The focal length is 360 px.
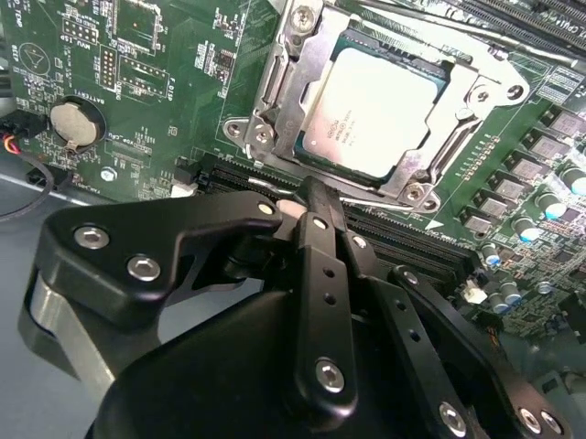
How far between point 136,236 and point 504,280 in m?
0.189

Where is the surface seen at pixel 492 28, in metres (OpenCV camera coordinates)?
(0.068, -0.064, 0.121)

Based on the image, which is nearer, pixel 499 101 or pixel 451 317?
pixel 451 317

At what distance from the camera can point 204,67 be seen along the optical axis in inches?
5.56

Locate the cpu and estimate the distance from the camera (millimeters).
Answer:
[374,114], 137 millimeters

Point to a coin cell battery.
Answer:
[73,124]

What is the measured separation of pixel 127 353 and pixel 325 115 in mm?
107

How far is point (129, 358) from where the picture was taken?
0.064 metres

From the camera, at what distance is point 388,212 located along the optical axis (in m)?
0.174

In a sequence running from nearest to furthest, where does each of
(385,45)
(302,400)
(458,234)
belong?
(302,400) → (385,45) → (458,234)

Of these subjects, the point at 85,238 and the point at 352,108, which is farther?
the point at 352,108

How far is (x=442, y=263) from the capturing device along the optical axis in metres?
0.184

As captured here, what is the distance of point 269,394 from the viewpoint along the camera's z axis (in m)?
0.063

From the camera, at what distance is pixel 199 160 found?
168mm

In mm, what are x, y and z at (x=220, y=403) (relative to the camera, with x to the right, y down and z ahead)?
(-12, 30, 58)

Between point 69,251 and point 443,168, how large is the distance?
0.137 meters

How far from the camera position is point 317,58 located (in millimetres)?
128

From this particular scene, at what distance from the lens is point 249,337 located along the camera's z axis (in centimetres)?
7.2

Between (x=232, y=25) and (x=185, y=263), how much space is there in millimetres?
92
